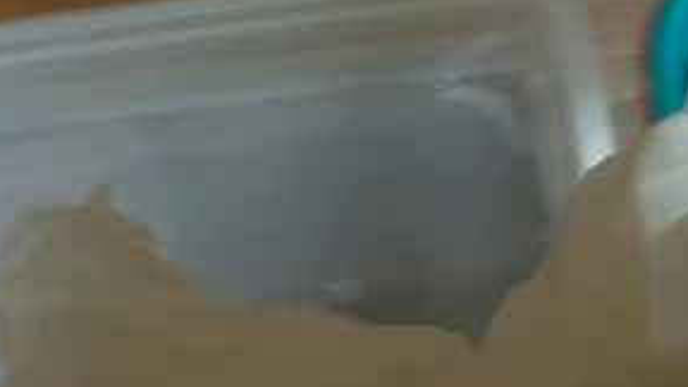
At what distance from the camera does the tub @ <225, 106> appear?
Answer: Around 33.7cm
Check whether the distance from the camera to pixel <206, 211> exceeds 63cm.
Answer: Nope
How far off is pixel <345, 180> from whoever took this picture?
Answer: Around 32.5cm
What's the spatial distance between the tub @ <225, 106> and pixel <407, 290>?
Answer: Around 10.7cm
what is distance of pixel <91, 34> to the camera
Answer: Around 24.2cm
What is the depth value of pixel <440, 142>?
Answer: Around 31.5cm
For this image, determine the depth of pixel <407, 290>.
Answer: Around 31.7cm
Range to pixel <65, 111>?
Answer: Around 34.6cm
